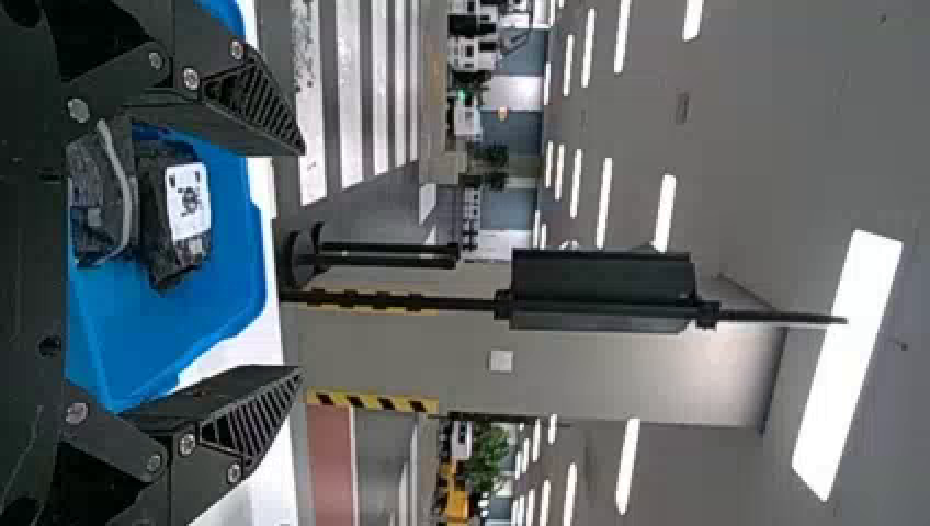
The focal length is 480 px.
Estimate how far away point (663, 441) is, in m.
4.15
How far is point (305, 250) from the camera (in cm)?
272.4
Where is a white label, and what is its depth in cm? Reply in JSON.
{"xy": [185, 178], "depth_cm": 43.2}
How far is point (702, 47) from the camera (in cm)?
386.8
